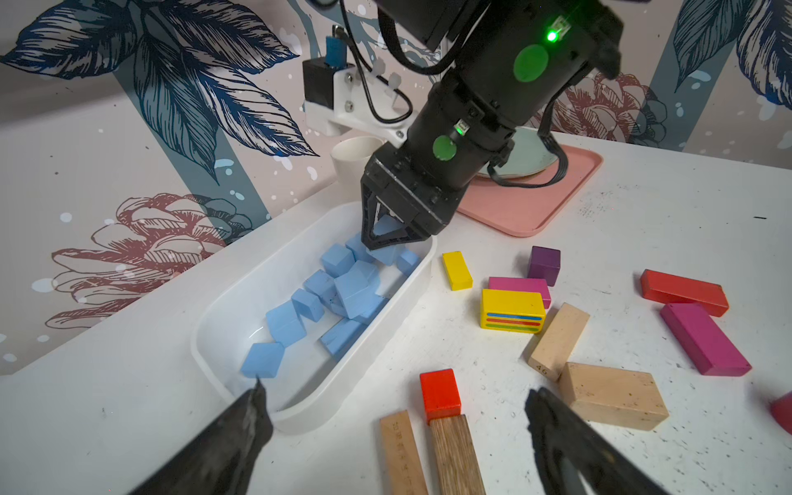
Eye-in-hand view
What's the forward offset of the blue block at x=265, y=354 from the fingertips along the tool axis (m)?
0.145 meters
What tool-frame translation puts the tip on the white tray at x=298, y=411 (m)?
left: 0.067 meters, down: 0.099 meters, forward: 0.061 meters
How far apart are the fingertips and the purple block at x=545, y=258 (m)?
0.278 meters
Which direction, left or right, aligns the end effector with the blue block at x=265, y=354?
left
How far must the arm move sideways so the gripper is aligned with the red cube at x=438, y=384 (m)?
right: 0.037 meters
